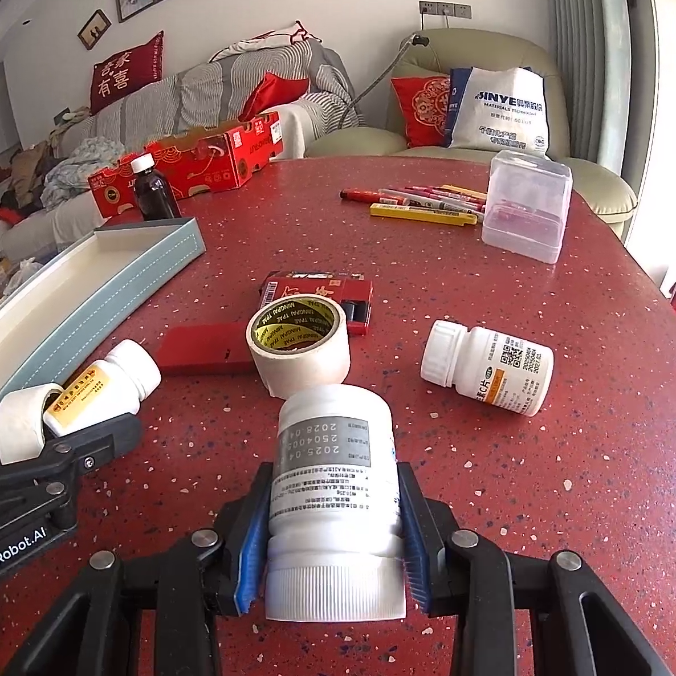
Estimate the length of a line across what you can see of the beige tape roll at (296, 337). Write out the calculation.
Actual size ≈ 4.4 cm
Edges: (253, 357), (346, 329)
Apparent size = √((346 - 253)² + (357 - 329)²) = 97 px
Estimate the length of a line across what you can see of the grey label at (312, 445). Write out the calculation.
Actual size ≈ 2.7 cm
Edges: (277, 449), (368, 439)
Apparent size = √((368 - 277)² + (449 - 439)²) = 92 px
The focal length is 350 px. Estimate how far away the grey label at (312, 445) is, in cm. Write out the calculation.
Depth = focal length · actual size / apparent size = 350 · 2.7 / 92 = 10.3 cm
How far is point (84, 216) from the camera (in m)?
1.23
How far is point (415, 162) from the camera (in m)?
0.46
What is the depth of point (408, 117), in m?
0.99
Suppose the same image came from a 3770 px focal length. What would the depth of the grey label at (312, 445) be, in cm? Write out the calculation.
Depth = focal length · actual size / apparent size = 3770 · 2.7 / 92 = 110.6 cm
